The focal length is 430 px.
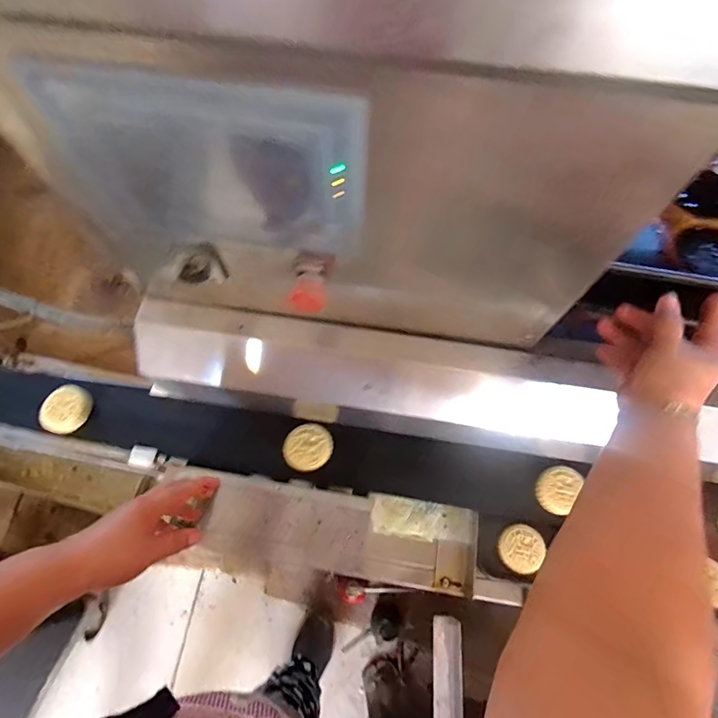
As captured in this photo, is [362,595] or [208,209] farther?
[362,595]

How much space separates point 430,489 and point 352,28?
767 millimetres

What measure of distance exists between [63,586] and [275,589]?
998 millimetres

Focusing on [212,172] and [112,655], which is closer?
[212,172]

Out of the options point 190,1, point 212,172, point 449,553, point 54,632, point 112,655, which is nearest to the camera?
point 212,172

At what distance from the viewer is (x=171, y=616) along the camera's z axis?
1.198 m

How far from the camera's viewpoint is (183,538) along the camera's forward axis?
450mm

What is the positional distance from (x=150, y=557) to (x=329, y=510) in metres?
0.353

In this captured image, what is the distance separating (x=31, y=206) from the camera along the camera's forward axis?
1417 millimetres

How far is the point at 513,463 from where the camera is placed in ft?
2.599

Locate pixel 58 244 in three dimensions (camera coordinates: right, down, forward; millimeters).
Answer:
(-1054, -401, 1506)

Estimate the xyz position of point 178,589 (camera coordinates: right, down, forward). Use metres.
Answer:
(-0.514, 0.656, 1.219)

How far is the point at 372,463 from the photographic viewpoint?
0.840 m

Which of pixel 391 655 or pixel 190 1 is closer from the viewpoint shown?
pixel 190 1

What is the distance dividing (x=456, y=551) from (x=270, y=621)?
2.526ft

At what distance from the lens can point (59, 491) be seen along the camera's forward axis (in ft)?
4.264

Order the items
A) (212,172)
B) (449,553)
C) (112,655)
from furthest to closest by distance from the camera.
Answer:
(112,655), (449,553), (212,172)

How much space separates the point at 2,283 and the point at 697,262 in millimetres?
2110

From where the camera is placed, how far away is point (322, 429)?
2.241 ft

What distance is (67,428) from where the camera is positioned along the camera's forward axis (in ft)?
2.282

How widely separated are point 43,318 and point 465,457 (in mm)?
1348

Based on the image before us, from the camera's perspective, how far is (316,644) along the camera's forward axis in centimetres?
117.5

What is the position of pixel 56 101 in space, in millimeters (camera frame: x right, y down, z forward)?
(-200, -170, 284)
